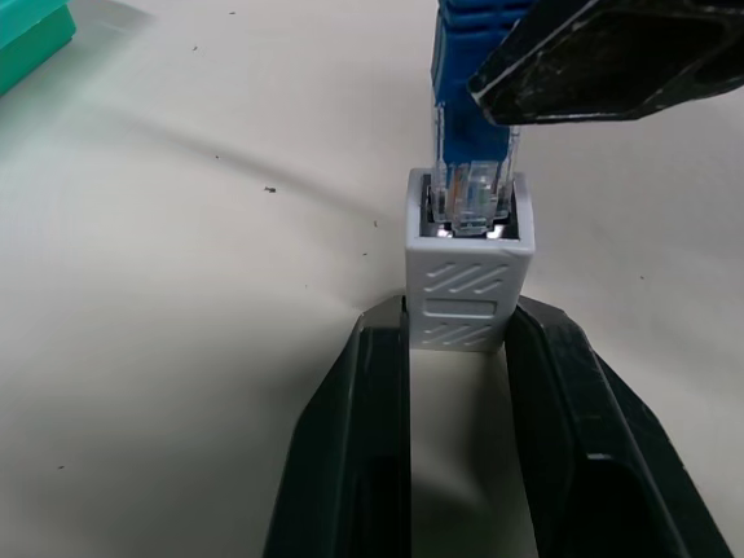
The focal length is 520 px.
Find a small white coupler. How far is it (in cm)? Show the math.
Position in the image: (465, 279)
Edge pixels: (405, 259), (529, 262)
Span in pixels = √((529 - 405)² + (262 - 259)²) = 124 px
Actual span ≈ 1.9 cm
Depth = focal length · actual span / span in pixels = 520 · 1.9 / 124 = 8.0 cm
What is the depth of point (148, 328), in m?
0.104
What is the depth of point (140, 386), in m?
0.096
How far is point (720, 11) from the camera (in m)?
0.053
